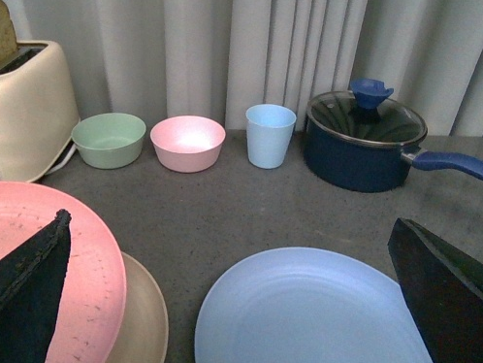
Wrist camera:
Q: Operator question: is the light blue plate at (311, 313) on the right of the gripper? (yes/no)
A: yes
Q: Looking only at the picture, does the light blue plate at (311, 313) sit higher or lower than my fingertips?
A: lower
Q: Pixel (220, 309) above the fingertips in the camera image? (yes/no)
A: no
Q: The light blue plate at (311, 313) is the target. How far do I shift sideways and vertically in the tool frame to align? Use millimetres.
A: 107 millimetres right, 268 millimetres down
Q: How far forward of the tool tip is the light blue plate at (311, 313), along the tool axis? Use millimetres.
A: 169 millimetres
